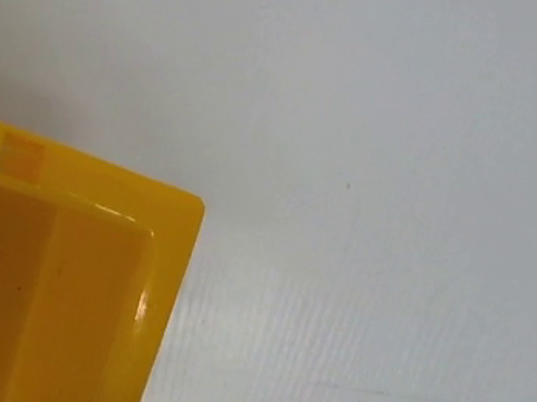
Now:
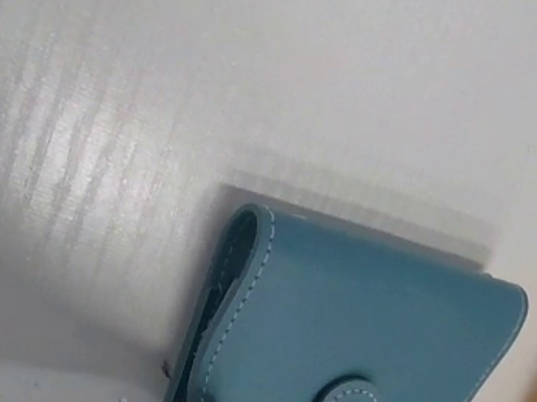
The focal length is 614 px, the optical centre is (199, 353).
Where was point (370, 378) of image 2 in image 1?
out of view
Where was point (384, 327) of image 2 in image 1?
out of view
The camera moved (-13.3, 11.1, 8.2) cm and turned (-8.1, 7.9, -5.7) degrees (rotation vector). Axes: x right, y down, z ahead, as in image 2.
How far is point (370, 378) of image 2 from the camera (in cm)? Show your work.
In image 1: out of view, so can't triangulate
Depth ≈ 16.2 cm
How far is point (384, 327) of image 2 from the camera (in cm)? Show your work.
In image 1: out of view, so can't triangulate
Depth ≈ 15.4 cm
